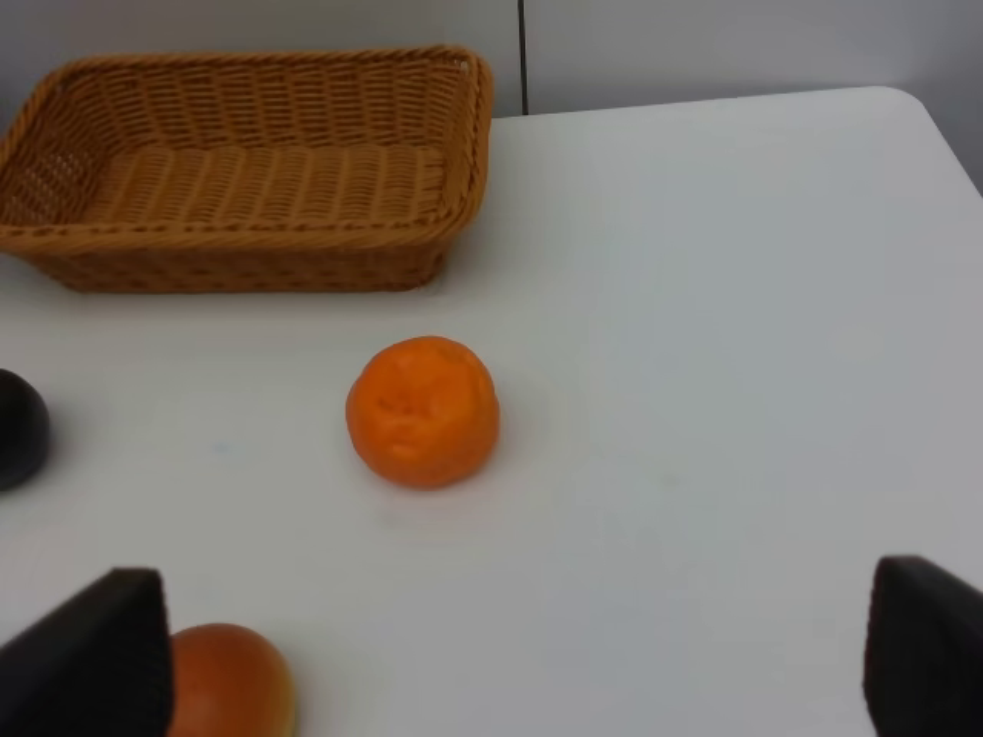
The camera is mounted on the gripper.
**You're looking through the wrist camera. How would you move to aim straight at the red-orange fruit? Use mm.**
Left 97 millimetres, down 152 millimetres

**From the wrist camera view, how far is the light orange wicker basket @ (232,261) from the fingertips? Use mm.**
~437 millimetres

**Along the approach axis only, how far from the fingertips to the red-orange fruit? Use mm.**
~168 millimetres

